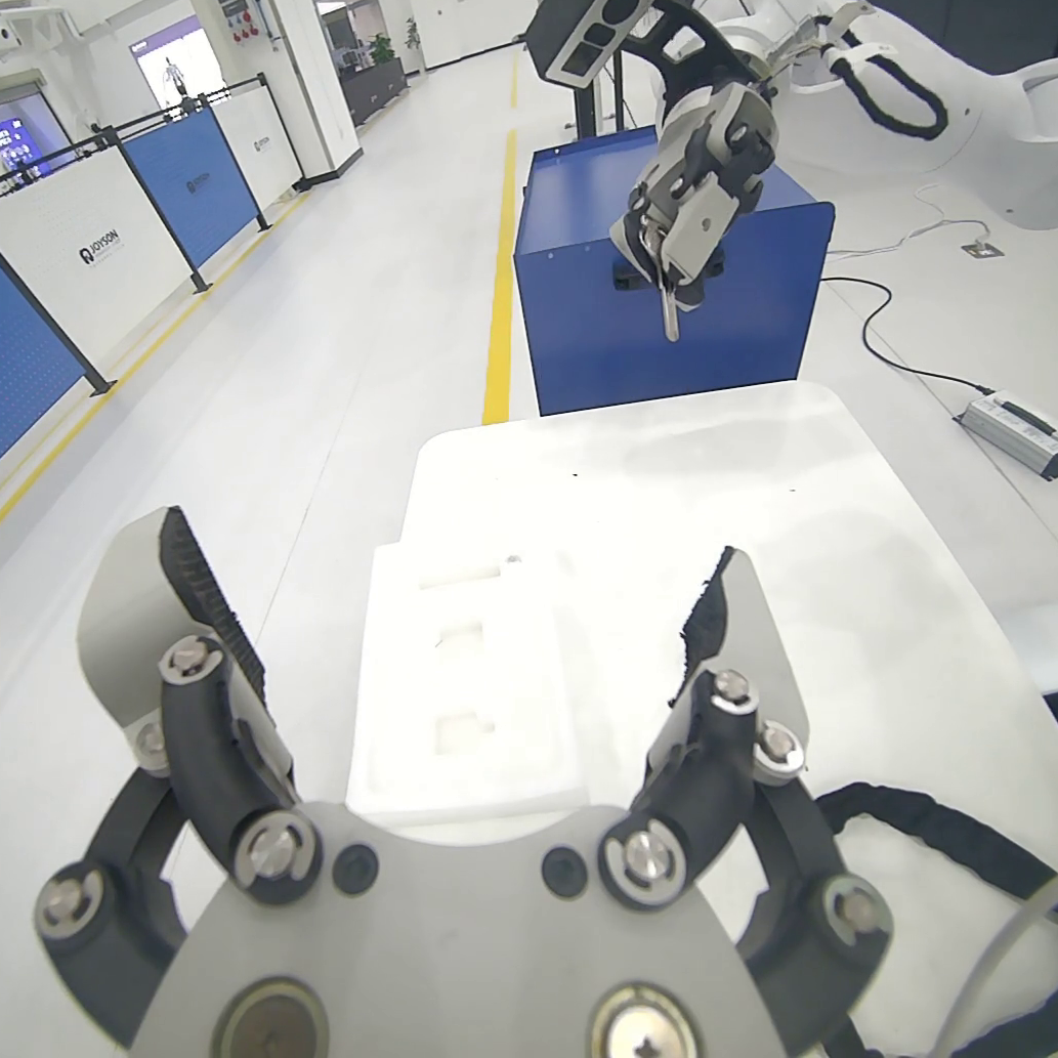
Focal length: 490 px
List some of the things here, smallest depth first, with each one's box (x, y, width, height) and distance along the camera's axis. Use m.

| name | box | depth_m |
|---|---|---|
| white foam tray | [346, 544, 242, 285] | 0.448 |
| blue metal box | [515, 128, 319, 287] | 0.746 |
| blue partition panel | [125, 109, 132, 158] | 3.745 |
| white partition panel | [214, 86, 87, 124] | 4.500 |
| wall display screen | [130, 16, 94, 93] | 4.952 |

